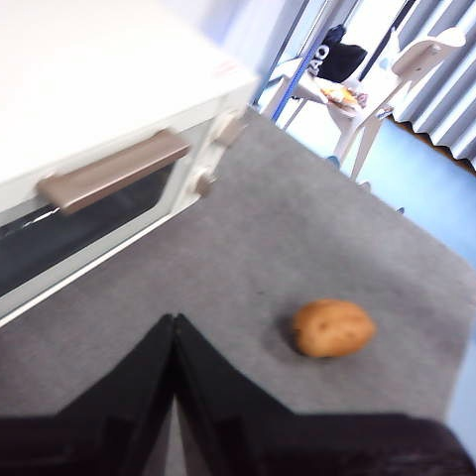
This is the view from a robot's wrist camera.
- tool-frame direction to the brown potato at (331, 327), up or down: down
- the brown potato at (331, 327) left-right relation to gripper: right
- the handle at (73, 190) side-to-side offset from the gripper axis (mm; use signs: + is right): -65
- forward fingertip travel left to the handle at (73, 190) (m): 0.178
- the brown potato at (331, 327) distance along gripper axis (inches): 12.2
